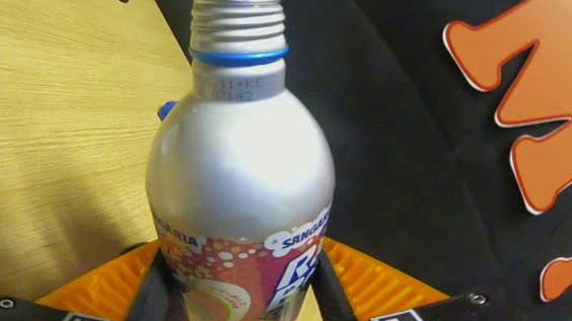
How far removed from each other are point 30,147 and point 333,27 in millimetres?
400

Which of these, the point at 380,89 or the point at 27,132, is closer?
the point at 27,132

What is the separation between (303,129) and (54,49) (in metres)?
0.343

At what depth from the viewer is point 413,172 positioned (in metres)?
0.433

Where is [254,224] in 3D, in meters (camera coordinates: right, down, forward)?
(-0.008, 0.020, 0.088)

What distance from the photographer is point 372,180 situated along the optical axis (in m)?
0.455

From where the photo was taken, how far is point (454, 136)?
39.9 centimetres

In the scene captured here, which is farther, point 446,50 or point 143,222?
point 446,50

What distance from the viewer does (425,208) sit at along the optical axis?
0.441m

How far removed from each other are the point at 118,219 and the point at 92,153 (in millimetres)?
79

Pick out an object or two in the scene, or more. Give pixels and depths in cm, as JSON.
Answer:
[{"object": "bottle", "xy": [240, 171], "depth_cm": 8.4}]

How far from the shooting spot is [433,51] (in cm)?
37.6

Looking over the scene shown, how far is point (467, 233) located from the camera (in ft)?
1.410

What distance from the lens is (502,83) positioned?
0.351 meters

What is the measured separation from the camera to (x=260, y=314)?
12.2cm

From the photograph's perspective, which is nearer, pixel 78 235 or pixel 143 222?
pixel 78 235

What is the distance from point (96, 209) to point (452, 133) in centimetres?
42.7

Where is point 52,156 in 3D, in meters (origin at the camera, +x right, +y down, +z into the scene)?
(-0.204, 0.006, 0.234)
